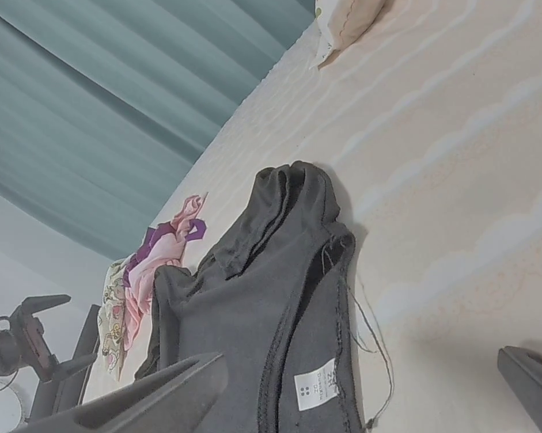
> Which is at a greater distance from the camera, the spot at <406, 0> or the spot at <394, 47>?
spot at <406, 0>
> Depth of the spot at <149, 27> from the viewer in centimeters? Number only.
135.1
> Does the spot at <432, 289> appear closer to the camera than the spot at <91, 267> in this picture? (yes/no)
Yes.
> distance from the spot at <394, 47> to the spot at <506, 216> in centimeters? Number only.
26.7
